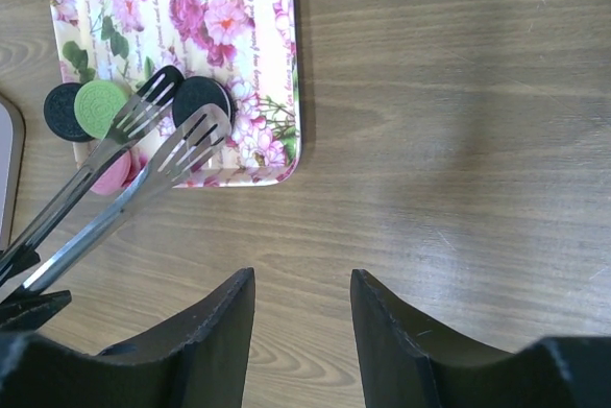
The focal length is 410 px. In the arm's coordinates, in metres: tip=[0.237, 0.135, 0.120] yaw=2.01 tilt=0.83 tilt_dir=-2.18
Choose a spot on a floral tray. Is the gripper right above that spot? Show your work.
Floral tray: pixel (220, 24)
Where the gripper would land: (387, 221)
Error right in the picture ~ -0.111 m
Error up in the picture ~ 0.121 m
Picture right, in the arm's axes = (cos(yaw), sin(yaw)) = (cos(2.01), sin(2.01)) = (-0.425, 0.905)
Picture up, in the arm's axes = (-sin(yaw), cos(yaw)) = (-0.905, -0.425)
Move = error right * picture right + error up * picture up = -0.111 * (-0.425, 0.905) + 0.121 * (-0.905, -0.425) = (-0.062, -0.152) m
New position = tip + move = (0.237, 0.135) + (-0.062, -0.152) = (0.175, -0.017) m
Distance to move = sqrt((-0.062)**2 + (-0.152)**2) = 0.164 m
Lined up (within 0.02 m)? 0.164 >= 0.02, so no
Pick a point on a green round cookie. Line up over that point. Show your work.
Green round cookie: pixel (100, 99)
Where the gripper would land: (387, 221)
Error right in the picture ~ -0.217 m
Error up in the picture ~ 0.080 m
Picture right, in the arm's axes = (cos(yaw), sin(yaw)) = (cos(2.01), sin(2.01)) = (-0.425, 0.905)
Picture up, in the arm's axes = (-sin(yaw), cos(yaw)) = (-0.905, -0.425)
Move = error right * picture right + error up * picture up = -0.217 * (-0.425, 0.905) + 0.080 * (-0.905, -0.425) = (0.020, -0.230) m
New position = tip + move = (0.237, 0.135) + (0.020, -0.230) = (0.257, -0.095) m
Distance to move = sqrt(0.020**2 + (-0.230)**2) = 0.231 m
Lined up already (within 0.02 m)? 0.231 >= 0.02, so no
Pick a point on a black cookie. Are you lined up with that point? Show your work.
Black cookie: pixel (58, 105)
Where the gripper would land: (387, 221)
Error right in the picture ~ -0.255 m
Error up in the picture ~ 0.076 m
Picture right, in the arm's axes = (cos(yaw), sin(yaw)) = (cos(2.01), sin(2.01)) = (-0.425, 0.905)
Picture up, in the arm's axes = (-sin(yaw), cos(yaw)) = (-0.905, -0.425)
Move = error right * picture right + error up * picture up = -0.255 * (-0.425, 0.905) + 0.076 * (-0.905, -0.425) = (0.040, -0.263) m
New position = tip + move = (0.237, 0.135) + (0.040, -0.263) = (0.277, -0.128) m
Distance to move = sqrt(0.040**2 + (-0.263)**2) = 0.266 m
Lined up (within 0.02 m)? 0.266 >= 0.02, so no
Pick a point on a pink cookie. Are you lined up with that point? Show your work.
Pink cookie: pixel (112, 181)
Where the gripper would land: (387, 221)
Error right in the picture ~ -0.210 m
Error up in the picture ~ 0.018 m
Picture right, in the arm's axes = (cos(yaw), sin(yaw)) = (cos(2.01), sin(2.01)) = (-0.425, 0.905)
Picture up, in the arm's axes = (-sin(yaw), cos(yaw)) = (-0.905, -0.425)
Move = error right * picture right + error up * picture up = -0.210 * (-0.425, 0.905) + 0.018 * (-0.905, -0.425) = (0.073, -0.198) m
New position = tip + move = (0.237, 0.135) + (0.073, -0.198) = (0.310, -0.063) m
Distance to move = sqrt(0.073**2 + (-0.198)**2) = 0.211 m
Lined up (within 0.02 m)? 0.211 >= 0.02, so no
